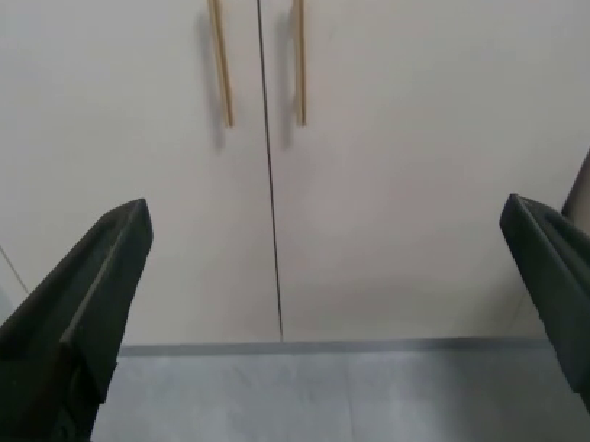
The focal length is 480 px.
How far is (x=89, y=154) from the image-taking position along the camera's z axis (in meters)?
0.565

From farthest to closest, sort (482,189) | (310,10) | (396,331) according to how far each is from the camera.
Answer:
1. (396,331)
2. (482,189)
3. (310,10)

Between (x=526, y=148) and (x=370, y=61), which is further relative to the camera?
(x=526, y=148)

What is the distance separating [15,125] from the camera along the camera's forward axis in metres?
0.534

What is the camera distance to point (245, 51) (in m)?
0.493

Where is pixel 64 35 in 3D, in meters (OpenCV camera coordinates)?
(-0.228, -0.183, 0.473)

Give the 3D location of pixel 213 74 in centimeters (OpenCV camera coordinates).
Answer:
(-8.6, -15.4, 50.6)

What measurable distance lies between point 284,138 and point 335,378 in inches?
21.04

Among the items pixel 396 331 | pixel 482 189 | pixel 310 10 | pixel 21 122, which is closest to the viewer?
pixel 310 10

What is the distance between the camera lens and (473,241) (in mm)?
688

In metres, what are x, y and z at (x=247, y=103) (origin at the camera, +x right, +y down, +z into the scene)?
(-0.054, -0.130, 0.532)

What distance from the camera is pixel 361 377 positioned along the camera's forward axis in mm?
907

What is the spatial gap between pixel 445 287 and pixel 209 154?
0.430m

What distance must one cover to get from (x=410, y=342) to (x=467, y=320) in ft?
0.503

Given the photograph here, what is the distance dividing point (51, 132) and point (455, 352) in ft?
2.622

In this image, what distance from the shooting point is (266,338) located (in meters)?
0.836

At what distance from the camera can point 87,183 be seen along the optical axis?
592 millimetres

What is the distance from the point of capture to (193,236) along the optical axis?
66.3 cm

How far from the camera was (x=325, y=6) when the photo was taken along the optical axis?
18.32 inches

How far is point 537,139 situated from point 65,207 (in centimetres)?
59.6

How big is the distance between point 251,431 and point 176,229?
418 mm

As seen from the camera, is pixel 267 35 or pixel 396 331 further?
pixel 396 331

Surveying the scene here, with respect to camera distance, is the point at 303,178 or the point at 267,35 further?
the point at 303,178
